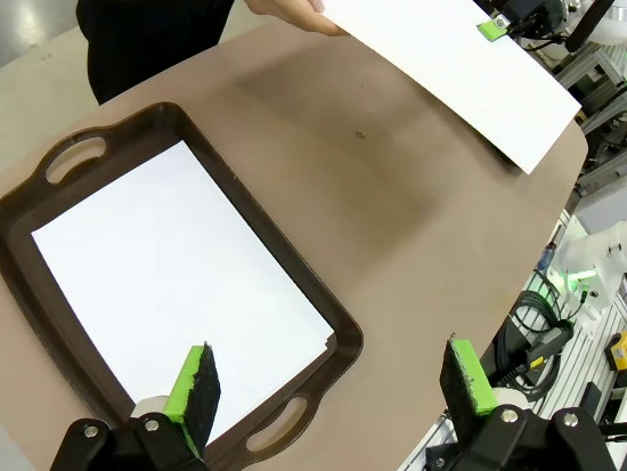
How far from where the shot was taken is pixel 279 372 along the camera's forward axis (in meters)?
0.444

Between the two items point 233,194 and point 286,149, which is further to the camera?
point 286,149

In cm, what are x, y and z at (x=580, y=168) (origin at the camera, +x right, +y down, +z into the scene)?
(62.6, -15.9, 81.4)

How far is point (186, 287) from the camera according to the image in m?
0.439

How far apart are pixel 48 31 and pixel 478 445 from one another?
6.991 ft

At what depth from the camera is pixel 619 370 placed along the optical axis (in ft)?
2.811

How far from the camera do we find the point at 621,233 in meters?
0.738

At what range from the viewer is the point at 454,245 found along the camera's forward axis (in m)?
0.596

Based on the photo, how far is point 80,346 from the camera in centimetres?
38.0

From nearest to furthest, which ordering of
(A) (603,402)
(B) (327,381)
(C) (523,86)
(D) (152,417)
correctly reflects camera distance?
(D) (152,417), (C) (523,86), (B) (327,381), (A) (603,402)

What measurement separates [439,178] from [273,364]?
1.264 feet

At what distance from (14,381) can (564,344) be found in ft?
3.181

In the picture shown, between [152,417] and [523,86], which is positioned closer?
[152,417]

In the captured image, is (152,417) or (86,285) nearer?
(152,417)

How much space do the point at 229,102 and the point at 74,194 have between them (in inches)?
9.46

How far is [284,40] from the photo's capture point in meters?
0.610

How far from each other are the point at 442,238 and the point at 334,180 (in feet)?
0.611

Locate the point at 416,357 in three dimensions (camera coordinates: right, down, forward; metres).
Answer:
(0.136, 0.161, 0.515)

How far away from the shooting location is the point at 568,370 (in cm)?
81.2

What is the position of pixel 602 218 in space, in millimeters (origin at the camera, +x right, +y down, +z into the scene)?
(1695, -103, 1998)

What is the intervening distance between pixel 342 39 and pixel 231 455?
649 mm

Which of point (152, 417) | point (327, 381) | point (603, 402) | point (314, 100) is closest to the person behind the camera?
point (152, 417)

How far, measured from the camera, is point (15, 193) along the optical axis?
384 millimetres
